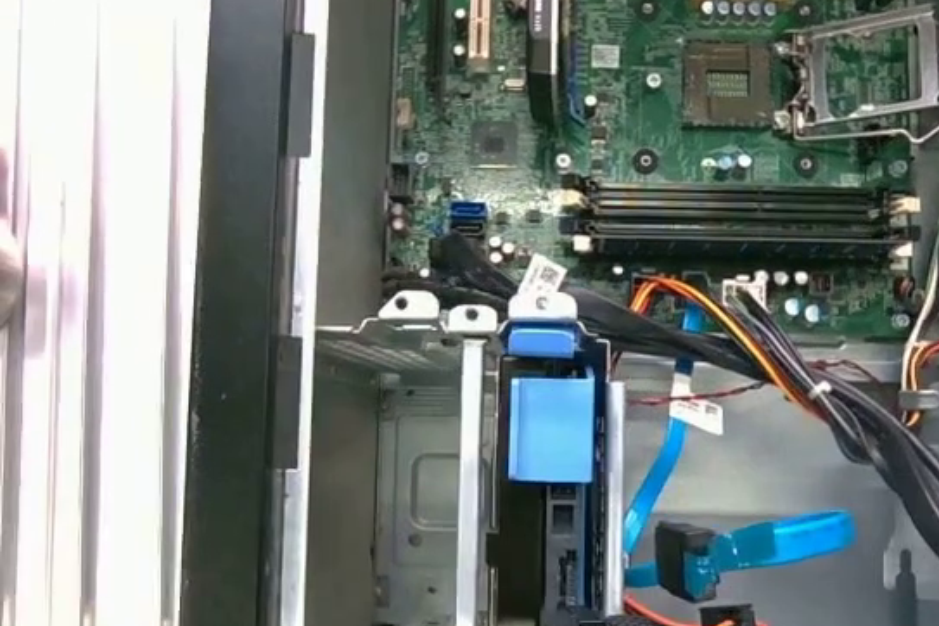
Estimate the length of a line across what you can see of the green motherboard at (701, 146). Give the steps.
True size ≈ 24.1 cm
Edges: (395, 139), (911, 152)
Size in the image = √((911 − 395)² + (152 − 139)²) = 516 px
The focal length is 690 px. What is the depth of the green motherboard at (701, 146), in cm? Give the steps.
Distance = focal length × true size / size in the image = 690 × 24.1 / 516 = 32.2 cm
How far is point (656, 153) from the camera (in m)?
0.321
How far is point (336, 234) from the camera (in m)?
0.230
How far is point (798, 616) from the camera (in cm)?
32.5
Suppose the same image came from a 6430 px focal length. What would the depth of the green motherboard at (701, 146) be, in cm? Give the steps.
Distance = focal length × true size / size in the image = 6430 × 24.1 / 516 = 300.3 cm
